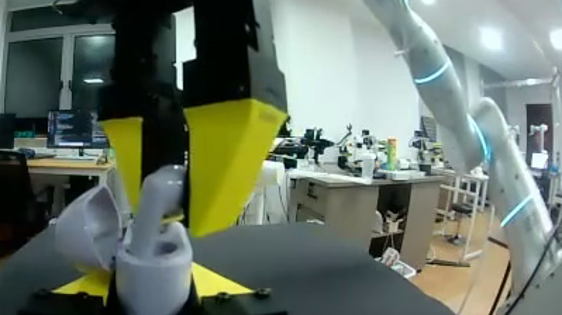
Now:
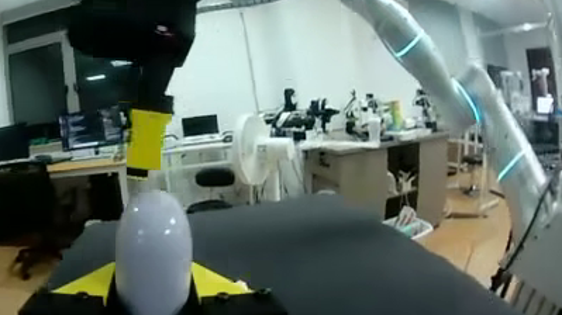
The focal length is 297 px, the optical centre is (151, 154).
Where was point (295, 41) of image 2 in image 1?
[297, 69]
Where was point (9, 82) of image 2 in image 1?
[5, 70]
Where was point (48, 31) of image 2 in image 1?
[53, 25]
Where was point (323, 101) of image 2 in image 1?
[318, 131]
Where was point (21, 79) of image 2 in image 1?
[18, 69]
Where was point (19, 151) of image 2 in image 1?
[3, 141]
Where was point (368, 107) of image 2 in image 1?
[363, 144]
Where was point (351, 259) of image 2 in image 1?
[341, 297]
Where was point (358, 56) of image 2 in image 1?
[358, 93]
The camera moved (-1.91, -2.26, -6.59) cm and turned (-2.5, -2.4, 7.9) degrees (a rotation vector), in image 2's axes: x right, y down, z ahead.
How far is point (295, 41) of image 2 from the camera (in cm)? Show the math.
Match in image 1: (297, 69)
Lens distortion: too large to triangulate
Depth by eye ≈ 258.6 cm
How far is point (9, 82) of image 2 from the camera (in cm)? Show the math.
Match in image 1: (5, 70)
Lens distortion: too large to triangulate
Depth by eye ≈ 313.3 cm
